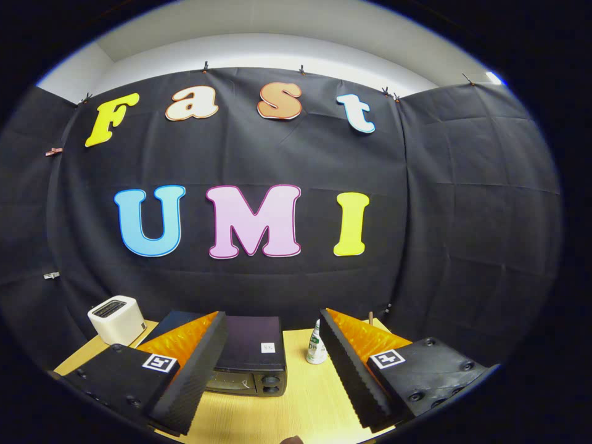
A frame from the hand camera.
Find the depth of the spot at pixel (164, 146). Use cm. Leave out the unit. 65.6
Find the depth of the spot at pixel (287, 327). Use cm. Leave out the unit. 83.2
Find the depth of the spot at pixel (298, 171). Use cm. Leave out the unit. 81.1
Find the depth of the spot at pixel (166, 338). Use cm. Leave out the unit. 8.2
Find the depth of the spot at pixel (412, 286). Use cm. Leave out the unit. 91.5
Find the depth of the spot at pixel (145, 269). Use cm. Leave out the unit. 65.4
